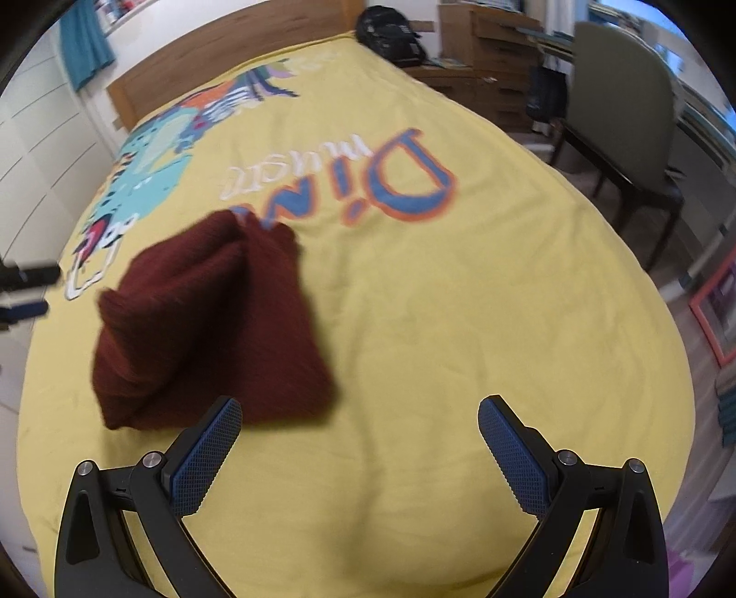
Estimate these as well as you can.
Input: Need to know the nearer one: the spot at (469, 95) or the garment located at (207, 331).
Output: Of the garment located at (207, 331) and the spot at (469, 95), the one nearer the lens is the garment located at (207, 331).
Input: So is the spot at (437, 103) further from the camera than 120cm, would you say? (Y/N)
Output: N
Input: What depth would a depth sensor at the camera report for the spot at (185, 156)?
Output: Looking through the camera, the spot at (185, 156) is about 60.4cm away.
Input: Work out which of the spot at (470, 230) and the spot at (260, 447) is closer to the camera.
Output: Between the spot at (260, 447) and the spot at (470, 230), the nearer to the camera turns out to be the spot at (260, 447).
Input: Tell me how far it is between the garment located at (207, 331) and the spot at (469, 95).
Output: The garment located at (207, 331) and the spot at (469, 95) are 170.4cm apart.
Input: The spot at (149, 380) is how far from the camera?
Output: The distance from the camera to the spot at (149, 380) comes out to 19.0cm.
